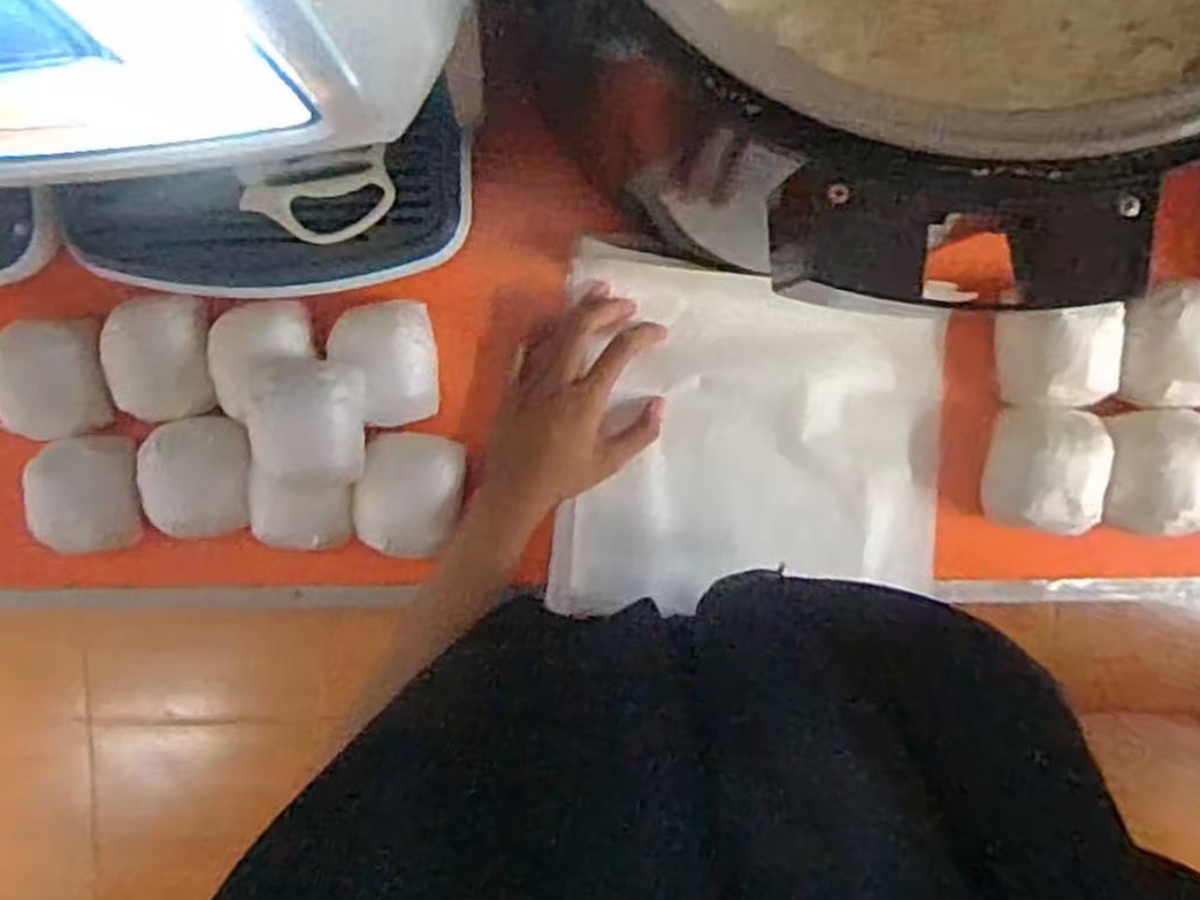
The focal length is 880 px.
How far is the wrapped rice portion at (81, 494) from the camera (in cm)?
61.3
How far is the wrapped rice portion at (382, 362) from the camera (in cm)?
61.3
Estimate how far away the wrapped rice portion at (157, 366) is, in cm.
60.8
